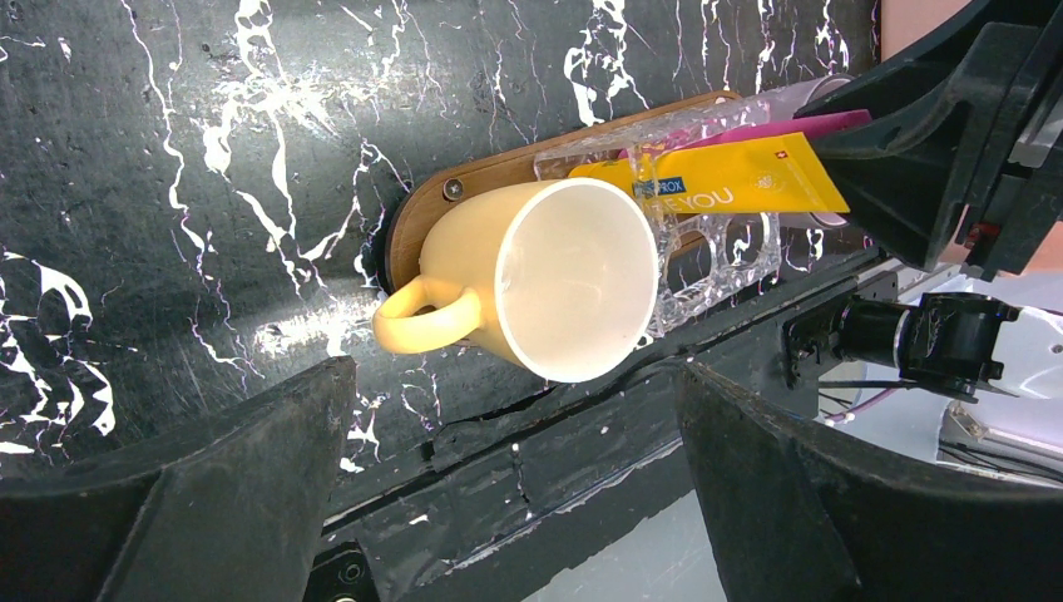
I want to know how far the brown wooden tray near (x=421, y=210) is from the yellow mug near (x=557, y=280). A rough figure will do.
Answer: about 8cm
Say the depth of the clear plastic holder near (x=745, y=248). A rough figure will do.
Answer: about 31cm
